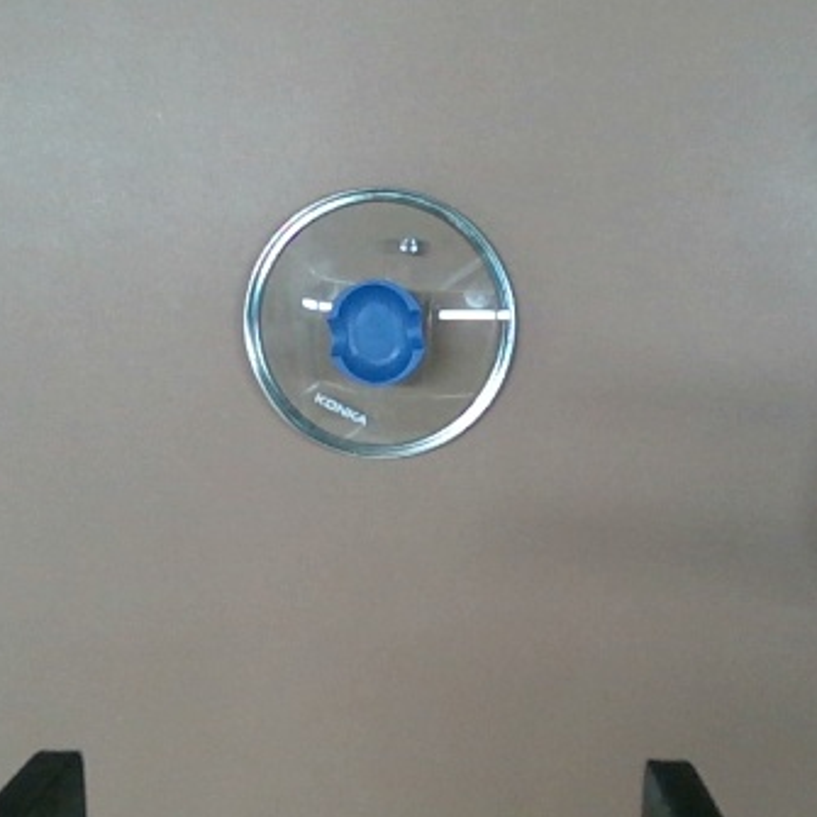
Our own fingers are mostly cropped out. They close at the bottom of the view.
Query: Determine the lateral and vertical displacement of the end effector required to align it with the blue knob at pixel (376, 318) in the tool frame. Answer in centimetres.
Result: Left: 1.8 centimetres and up: 10.9 centimetres.
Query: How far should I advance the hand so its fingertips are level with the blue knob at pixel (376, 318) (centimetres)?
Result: About 40.0 centimetres.
